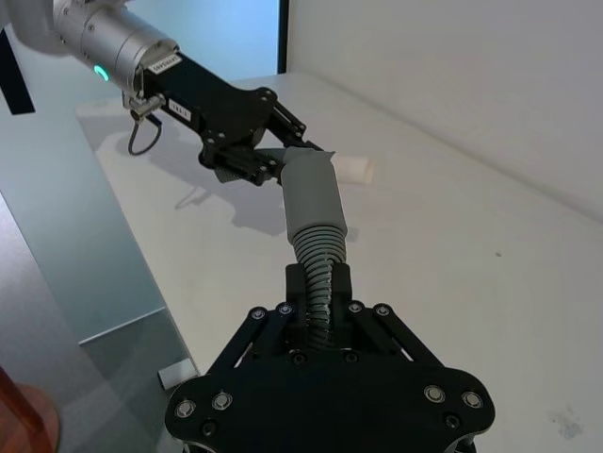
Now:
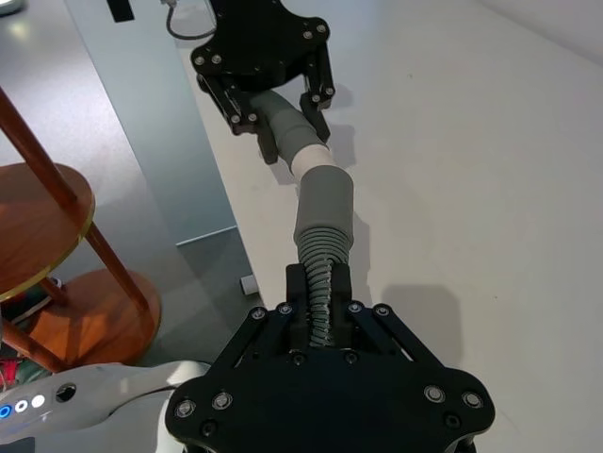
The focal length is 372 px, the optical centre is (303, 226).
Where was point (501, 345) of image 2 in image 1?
hidden
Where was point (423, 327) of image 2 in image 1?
hidden
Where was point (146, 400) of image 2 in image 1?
out of view
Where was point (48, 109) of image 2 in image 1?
out of view
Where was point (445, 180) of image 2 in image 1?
[364, 260]
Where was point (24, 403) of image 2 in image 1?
out of view
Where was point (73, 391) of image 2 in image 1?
out of view
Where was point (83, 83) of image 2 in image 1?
out of view
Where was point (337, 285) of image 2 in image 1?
on the gripper
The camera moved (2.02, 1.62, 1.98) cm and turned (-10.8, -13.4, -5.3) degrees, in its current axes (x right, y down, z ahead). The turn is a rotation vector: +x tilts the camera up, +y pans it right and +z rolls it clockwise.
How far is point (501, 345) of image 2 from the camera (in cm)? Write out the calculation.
In image 1: hidden, so can't triangulate
Estimated depth: about 24.3 cm
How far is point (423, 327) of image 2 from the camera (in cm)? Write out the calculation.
In image 1: hidden, so can't triangulate
Estimated depth: about 25.9 cm
